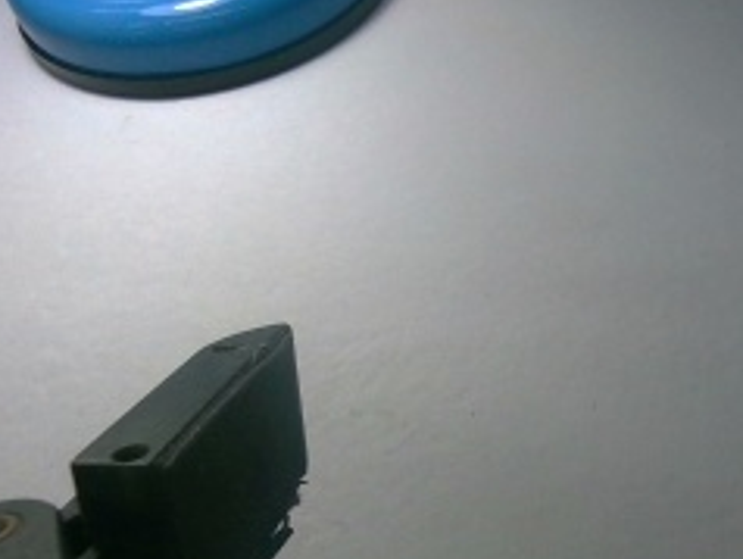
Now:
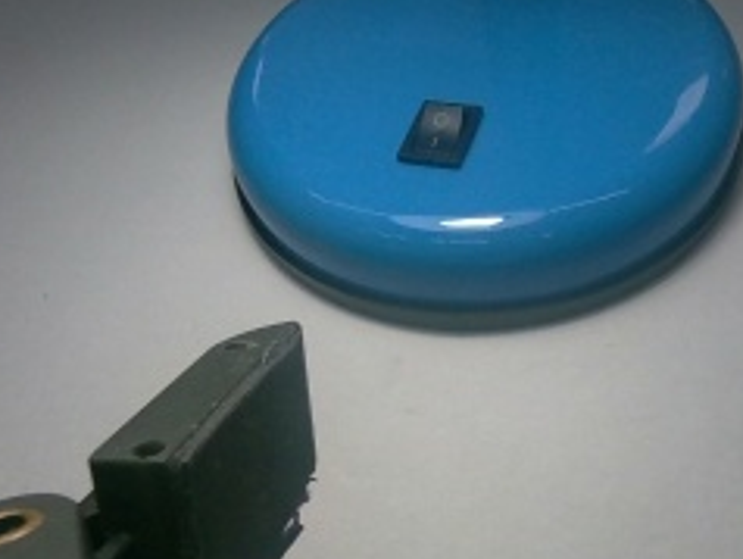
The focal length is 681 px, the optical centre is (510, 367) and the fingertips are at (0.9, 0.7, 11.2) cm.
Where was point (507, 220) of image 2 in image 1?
out of view
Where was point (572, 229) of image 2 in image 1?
[261, 2]
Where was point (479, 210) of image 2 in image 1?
out of view
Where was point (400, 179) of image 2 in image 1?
out of view
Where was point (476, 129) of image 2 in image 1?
out of view
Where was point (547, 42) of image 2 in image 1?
out of view
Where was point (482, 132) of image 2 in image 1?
out of view
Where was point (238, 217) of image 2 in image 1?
[23, 48]
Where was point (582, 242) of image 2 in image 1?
[270, 13]
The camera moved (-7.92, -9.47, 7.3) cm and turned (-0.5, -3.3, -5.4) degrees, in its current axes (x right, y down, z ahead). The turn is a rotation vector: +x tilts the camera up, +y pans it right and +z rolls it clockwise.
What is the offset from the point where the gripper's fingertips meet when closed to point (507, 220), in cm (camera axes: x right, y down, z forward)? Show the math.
Same point in image 1: out of view, so can't triangulate
Estimated depth ≈ 15.1 cm
Right of the camera = (x - centre x) × depth / focal length = (507 - 510) × 15.1 / 681 = -0.1 cm
Down from the camera = (y - centre y) × depth / focal length = (220 - 367) × 15.1 / 681 = -3.3 cm
Offset = (right, down, depth) - fingertips = (-0.1, -3.3, 15.1) - (0.9, 0.7, 11.2) = (-1.0, -4.0, 3.9) cm
Would the fingertips close on that exact spot? no
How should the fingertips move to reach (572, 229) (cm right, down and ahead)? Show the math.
Same point in image 1: (261, 2)
Lens distortion: small
With the camera's turn undone = (261, 2) rotated by (0.5, 3.3, 5.4) degrees = (338, -19)
Disparity in y = -19 - 229 = -248 px
Pixels from centre = -19 - 367 = -386 px
Depth = (focal length × move down - pixels from centre × move ahead) / disparity = (681 × (-9.47) - (-386) × 7.3) / (-248) = (-6449.07 - (-2817.8)) / (-248) = -3631.27 / (-248) = 14.6 cm
Right of the camera = (x - centre x) × depth / focal length = (572 - 510) × 14.6 / 681 = 1.3 cm
Down from the camera = (y - centre y) × depth / focal length = (229 - 367) × 14.6 / 681 = -3.0 cm
Offset = (right, down, depth) - fingertips = (1.3, -3.0, 14.6) - (0.9, 0.7, 11.2) = (0.4, -3.7, 3.4) cm
Would the fingertips close on that exact spot? no
